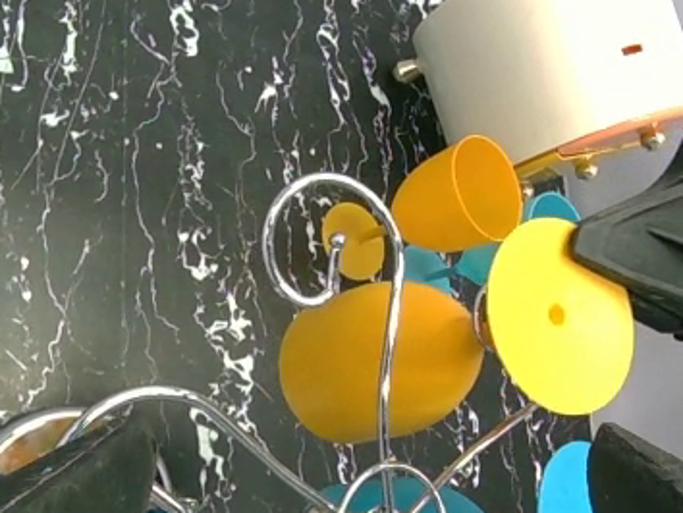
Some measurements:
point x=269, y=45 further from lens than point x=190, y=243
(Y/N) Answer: Y.
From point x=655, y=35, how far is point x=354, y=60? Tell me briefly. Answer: Measured point to point, point x=655, y=35 and point x=354, y=60 are 282 millimeters apart.
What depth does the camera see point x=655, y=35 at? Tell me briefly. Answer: Relative to the camera, point x=655, y=35 sits at a depth of 657 millimeters.
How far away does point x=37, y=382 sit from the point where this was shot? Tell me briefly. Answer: In camera coordinates, point x=37, y=382 has a depth of 503 millimeters.
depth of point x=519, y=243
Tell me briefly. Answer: Point x=519, y=243 lies at roughly 277 millimeters from the camera.
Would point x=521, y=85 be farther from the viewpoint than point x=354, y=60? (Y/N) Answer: N.
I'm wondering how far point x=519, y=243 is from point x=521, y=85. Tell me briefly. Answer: The vector from point x=521, y=85 to point x=519, y=243 has a length of 419 millimeters.
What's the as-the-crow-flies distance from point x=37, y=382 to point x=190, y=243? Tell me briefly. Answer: The straight-line distance between point x=37, y=382 and point x=190, y=243 is 160 millimeters.
